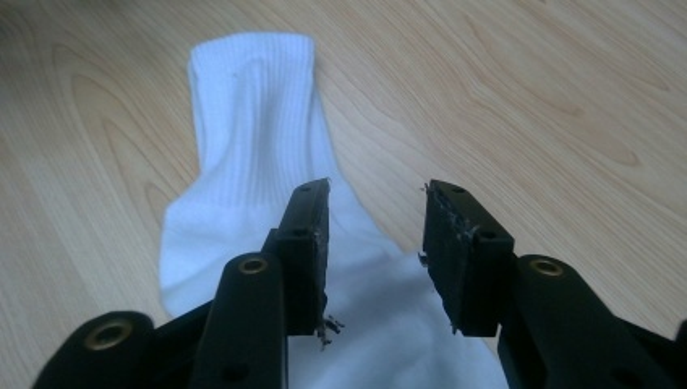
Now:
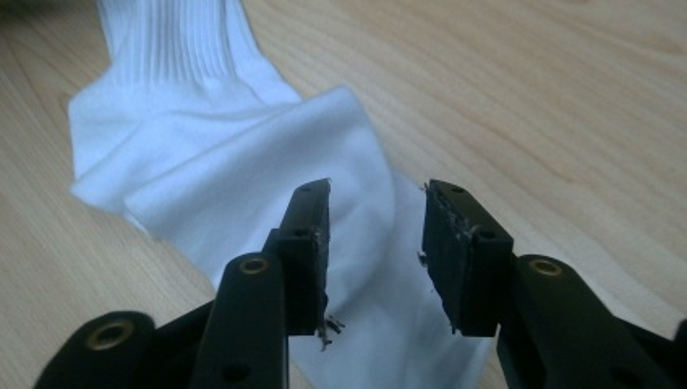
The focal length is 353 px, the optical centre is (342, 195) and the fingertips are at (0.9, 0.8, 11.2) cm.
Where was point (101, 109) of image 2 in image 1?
[200, 225]
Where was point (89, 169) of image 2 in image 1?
[179, 282]
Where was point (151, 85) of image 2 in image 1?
[250, 209]
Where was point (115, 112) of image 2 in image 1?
[214, 231]
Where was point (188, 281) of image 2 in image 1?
out of view
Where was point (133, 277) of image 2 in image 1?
out of view
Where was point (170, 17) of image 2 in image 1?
[267, 131]
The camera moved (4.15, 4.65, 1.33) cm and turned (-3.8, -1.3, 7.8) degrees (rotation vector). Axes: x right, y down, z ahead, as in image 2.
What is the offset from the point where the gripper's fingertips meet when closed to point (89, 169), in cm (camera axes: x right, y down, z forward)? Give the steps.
Same point in image 1: (179, 282)
Lens distortion: small
Corrected for the turn = (179, 282) rotated by (3.8, 1.3, -7.8) degrees = (202, 277)
Shift in x = 202 - 89 = 113 px
Pixels from centre = 202 - 342 = -140 px
Depth = (focal length * move right - pixels from centre * move ahead) / shift = (353 * 4.15 - (-140) * 1.33) / 113 = (1464.95 - (-186.2)) / 113 = 1651.15 / 113 = 14.6 cm
Right of the camera = (x - centre x) * depth / focal length = (89 - 342) * 14.6 / 353 = -10.5 cm
Down from the camera = (y - centre y) * depth / focal length = (169 - 195) * 14.6 / 353 = -1.1 cm
Offset = (right, down, depth) - fingertips = (-10.5, -1.1, 14.6) - (0.9, 0.8, 11.2) = (-11.4, -1.9, 3.4) cm
Would closing now pinch that exact spot? no
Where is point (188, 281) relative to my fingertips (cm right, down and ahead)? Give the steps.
Same point in image 1: out of view, so can't triangulate
Depth ≈ 14.3 cm
Right of the camera = (x - centre x) * depth / focal length = (188 - 342) * 14.3 / 353 = -6.2 cm
Down from the camera = (y - centre y) * depth / focal length = (281 - 195) * 14.3 / 353 = 3.5 cm
Offset = (right, down, depth) - fingertips = (-6.2, 3.5, 14.3) - (0.9, 0.8, 11.2) = (-7.1, 2.7, 3.1) cm
Would closing now pinch that exact spot? no
